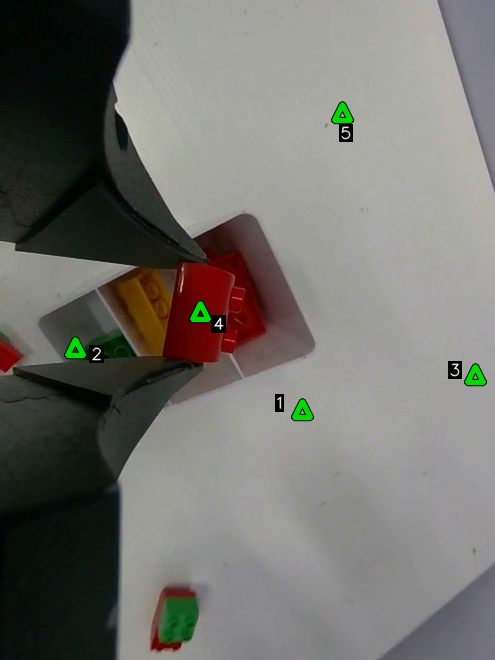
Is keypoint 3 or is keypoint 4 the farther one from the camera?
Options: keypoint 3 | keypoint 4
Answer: keypoint 3
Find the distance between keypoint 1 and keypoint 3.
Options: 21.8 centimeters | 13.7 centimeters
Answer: 21.8 centimeters
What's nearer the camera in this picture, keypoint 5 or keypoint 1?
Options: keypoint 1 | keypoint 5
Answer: keypoint 5
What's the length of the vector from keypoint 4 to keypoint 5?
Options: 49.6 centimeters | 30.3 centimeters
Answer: 30.3 centimeters
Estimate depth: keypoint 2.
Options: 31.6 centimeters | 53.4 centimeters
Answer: 31.6 centimeters
